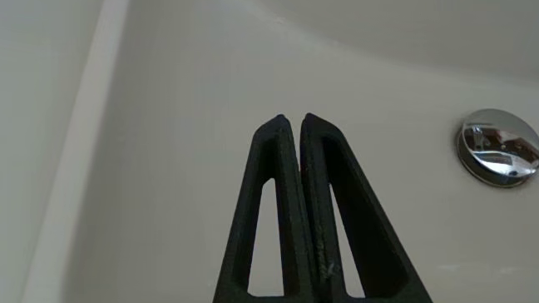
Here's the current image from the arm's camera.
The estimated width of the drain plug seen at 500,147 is 6.8 cm.
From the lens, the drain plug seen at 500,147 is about 43.6 cm away.
